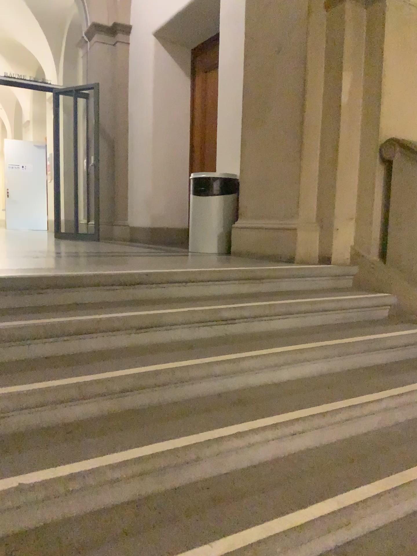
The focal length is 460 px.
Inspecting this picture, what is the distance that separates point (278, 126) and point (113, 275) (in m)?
1.75

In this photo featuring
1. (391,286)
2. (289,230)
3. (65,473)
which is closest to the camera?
(65,473)

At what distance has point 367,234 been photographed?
10.4 feet

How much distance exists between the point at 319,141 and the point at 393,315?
129 centimetres

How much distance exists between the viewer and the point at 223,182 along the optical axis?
4.15m

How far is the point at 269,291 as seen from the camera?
2705 mm

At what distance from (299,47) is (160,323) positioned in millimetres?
2235

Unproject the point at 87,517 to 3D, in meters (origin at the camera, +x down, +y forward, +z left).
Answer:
(0.73, 1.37, 0.36)

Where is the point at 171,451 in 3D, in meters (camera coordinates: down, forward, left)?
(0.58, 1.50, 0.12)

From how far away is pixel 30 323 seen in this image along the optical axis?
191 centimetres

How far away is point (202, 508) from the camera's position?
1.43 m

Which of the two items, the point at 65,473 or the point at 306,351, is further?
the point at 306,351

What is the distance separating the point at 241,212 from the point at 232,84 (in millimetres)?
1435

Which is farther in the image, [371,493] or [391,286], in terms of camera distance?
[391,286]

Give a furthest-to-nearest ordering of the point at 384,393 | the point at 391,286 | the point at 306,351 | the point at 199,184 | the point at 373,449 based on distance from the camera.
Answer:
the point at 199,184 → the point at 391,286 → the point at 306,351 → the point at 384,393 → the point at 373,449

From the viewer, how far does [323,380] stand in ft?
7.07

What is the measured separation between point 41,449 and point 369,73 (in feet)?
9.72

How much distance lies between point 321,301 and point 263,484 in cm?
135

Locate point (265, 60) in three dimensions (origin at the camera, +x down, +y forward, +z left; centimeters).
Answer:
(-159, 349, -43)

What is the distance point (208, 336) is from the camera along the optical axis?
85.9 inches

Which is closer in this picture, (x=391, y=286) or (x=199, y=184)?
(x=391, y=286)

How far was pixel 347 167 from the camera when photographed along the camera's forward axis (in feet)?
10.4

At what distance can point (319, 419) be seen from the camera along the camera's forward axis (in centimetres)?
183
